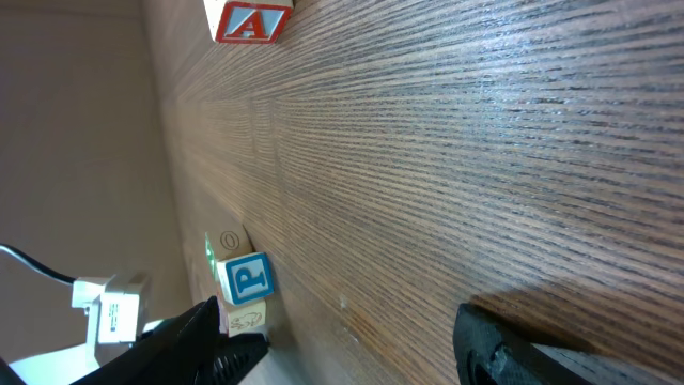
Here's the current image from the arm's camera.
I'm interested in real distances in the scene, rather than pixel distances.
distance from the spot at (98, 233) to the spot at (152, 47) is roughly 370 mm
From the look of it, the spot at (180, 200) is 642 mm from the camera.
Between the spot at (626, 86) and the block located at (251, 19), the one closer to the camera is the spot at (626, 86).
